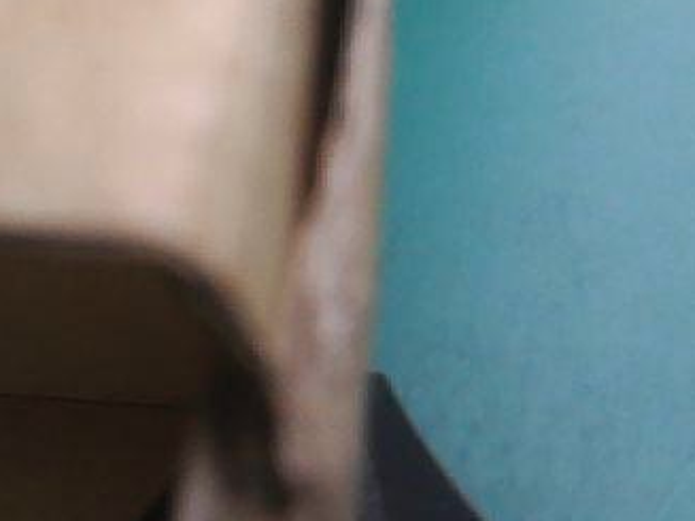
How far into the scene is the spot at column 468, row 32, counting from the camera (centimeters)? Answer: 29.7 centimeters
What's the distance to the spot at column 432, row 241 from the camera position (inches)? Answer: 10.4 inches
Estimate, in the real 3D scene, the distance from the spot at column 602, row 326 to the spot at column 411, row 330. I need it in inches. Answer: 1.7 inches
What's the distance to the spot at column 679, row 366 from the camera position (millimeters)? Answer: 239 millimeters
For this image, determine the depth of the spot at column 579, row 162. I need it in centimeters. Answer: 27.0 centimeters
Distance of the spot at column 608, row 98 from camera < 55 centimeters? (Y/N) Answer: Y
